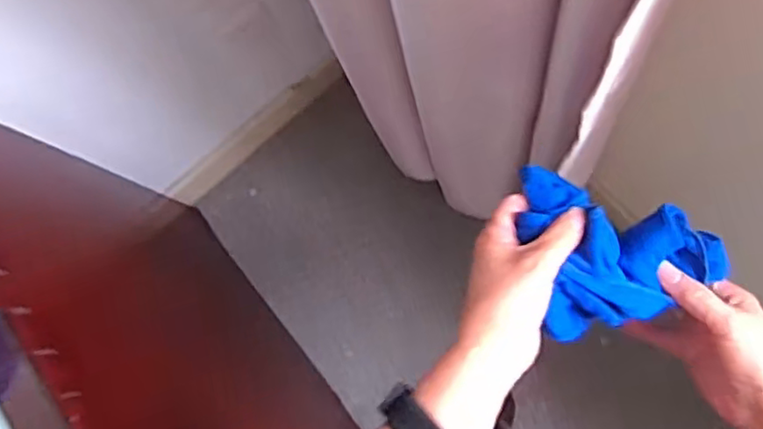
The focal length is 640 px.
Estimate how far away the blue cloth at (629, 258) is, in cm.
45.3
